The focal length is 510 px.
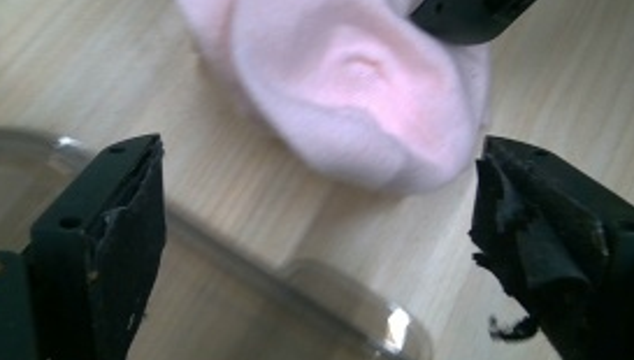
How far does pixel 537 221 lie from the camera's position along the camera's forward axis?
0.080 m

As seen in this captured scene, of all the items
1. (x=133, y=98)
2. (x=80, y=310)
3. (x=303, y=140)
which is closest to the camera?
(x=80, y=310)

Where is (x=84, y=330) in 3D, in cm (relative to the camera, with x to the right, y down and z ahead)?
(-3.1, 2.0, 6.5)

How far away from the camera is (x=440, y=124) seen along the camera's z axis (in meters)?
0.125

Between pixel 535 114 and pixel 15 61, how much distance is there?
0.161m

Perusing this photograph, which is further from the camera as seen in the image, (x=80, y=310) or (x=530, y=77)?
(x=530, y=77)

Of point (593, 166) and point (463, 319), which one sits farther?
point (593, 166)

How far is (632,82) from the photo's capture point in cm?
17.8

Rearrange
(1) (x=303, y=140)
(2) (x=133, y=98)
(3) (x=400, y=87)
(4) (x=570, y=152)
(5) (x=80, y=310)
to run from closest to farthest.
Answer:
1. (5) (x=80, y=310)
2. (1) (x=303, y=140)
3. (3) (x=400, y=87)
4. (2) (x=133, y=98)
5. (4) (x=570, y=152)

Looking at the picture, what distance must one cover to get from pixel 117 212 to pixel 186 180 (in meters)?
0.067

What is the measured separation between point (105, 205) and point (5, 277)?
0.052 ft

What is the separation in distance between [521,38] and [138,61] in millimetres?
127

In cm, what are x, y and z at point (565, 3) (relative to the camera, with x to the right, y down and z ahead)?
(8.8, -6.3, 18.2)

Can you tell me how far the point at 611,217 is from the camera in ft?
0.232

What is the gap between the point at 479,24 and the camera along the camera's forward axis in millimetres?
127

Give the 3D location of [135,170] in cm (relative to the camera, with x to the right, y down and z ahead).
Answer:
(-3.1, -0.2, 8.4)

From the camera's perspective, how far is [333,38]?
105 mm

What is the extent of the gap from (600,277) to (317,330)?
8.0 centimetres

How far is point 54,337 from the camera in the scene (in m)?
0.065

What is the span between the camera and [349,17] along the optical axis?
0.105 metres

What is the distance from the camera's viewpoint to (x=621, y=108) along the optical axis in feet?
0.569

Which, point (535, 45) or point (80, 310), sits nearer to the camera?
point (80, 310)
